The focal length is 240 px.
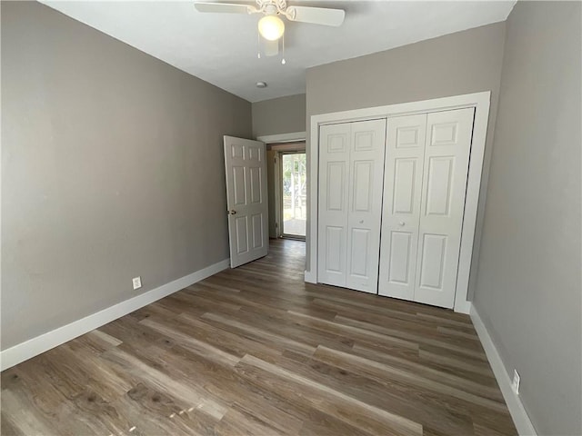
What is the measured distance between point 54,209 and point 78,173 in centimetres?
34

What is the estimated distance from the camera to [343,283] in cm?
298

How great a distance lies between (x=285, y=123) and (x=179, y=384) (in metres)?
3.47

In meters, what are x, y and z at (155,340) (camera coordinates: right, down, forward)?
(-1.16, 1.05, 2.05)

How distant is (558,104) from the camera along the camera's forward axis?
1.19 m

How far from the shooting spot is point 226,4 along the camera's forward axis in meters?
1.51

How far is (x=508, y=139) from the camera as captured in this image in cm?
177

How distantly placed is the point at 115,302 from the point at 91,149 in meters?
1.46

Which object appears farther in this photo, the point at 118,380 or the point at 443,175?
the point at 443,175

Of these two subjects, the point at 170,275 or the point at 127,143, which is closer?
the point at 127,143

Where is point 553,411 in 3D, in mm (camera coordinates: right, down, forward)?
(1131, 833, 1036)

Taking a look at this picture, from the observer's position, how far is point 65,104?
193 centimetres

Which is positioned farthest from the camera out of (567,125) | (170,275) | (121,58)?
(170,275)

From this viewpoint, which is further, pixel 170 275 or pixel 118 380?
pixel 170 275

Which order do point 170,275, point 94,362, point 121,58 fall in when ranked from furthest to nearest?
1. point 170,275
2. point 121,58
3. point 94,362

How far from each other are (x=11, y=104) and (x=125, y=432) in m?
2.25

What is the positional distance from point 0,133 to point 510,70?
3.71 m

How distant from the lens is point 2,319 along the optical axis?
1.71 metres

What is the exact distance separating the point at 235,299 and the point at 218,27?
265cm

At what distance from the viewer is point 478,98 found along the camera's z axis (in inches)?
82.8

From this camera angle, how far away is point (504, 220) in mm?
1727

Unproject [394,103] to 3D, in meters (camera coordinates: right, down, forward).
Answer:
(1.04, -1.16, 2.42)

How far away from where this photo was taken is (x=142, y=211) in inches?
100.0
